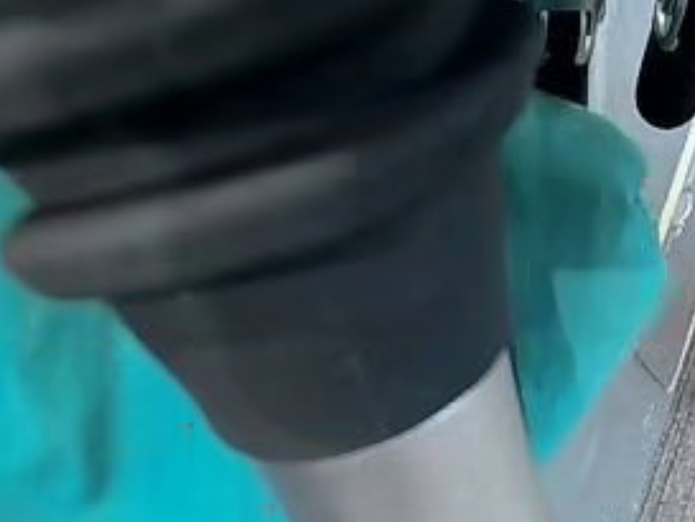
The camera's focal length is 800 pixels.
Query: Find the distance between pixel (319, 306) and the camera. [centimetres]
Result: Roughly 6.1cm
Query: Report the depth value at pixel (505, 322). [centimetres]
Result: Roughly 7.2cm
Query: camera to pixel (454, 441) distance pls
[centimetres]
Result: Roughly 6.8cm
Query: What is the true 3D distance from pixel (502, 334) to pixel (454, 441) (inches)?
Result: Roughly 0.4in
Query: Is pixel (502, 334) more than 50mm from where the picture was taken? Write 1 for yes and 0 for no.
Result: 1
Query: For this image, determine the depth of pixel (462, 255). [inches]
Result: Roughly 2.5in
